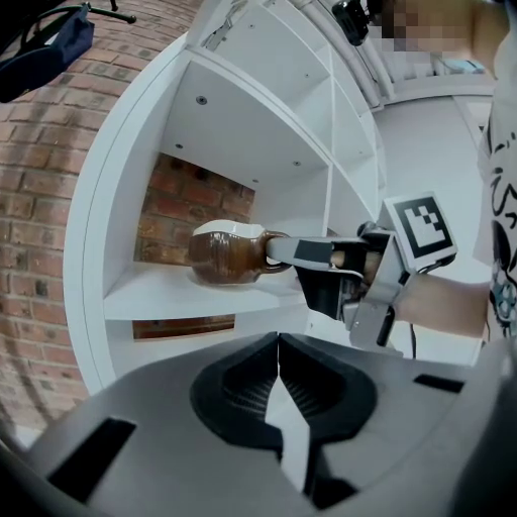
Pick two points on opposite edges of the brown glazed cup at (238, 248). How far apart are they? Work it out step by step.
Real size ~ 6.9 cm
Endpoints: (238, 222), (238, 284)
Apparent size = 284 - 222 = 62 px
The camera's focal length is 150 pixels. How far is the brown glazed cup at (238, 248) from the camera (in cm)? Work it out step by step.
Distance from the camera = focal length * real size / apparent size = 150 * 6.9 / 62 = 16.7 cm
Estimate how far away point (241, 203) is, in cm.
46.8
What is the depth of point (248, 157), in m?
0.253
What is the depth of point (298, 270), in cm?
19.1
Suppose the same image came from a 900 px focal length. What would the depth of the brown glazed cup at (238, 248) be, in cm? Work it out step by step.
Distance from the camera = focal length * real size / apparent size = 900 * 6.9 / 62 = 100.2 cm
